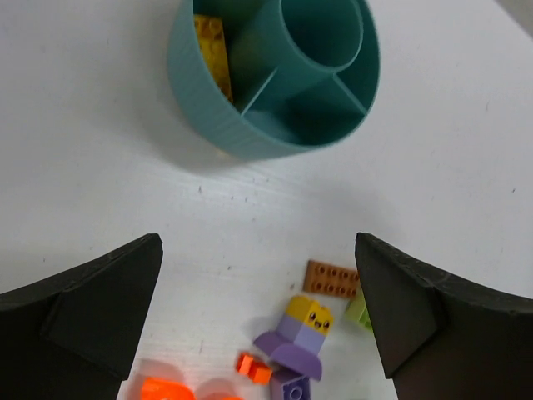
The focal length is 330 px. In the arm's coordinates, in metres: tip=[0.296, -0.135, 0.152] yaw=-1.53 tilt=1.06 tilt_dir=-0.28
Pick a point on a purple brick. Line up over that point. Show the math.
Purple brick: pixel (289, 385)
Spot straight below the gripper: (180, 237)
Gap right in the picture ≈ 0.098 m
Gap up in the picture ≈ -0.135 m
Picture right, in the arm's axes = (cos(yaw), sin(yaw)) = (cos(-1.53), sin(-1.53)) = (0.041, -0.999)
Picture up, in the arm's axes = (-sin(yaw), cos(yaw)) = (0.999, 0.041)
Move = gap right × picture right + gap up × picture up = 0.098 × (0.041, -0.999) + (-0.135) × (0.999, 0.041) = (-0.131, -0.103) m
New position = tip + move = (0.296, -0.135) + (-0.131, -0.103) = (0.165, -0.238) m
Length of the move = √((-0.131)² + (-0.103)²) = 0.167 m
Lined up already (within 0.02 m)? 0.167 ≥ 0.02, so no
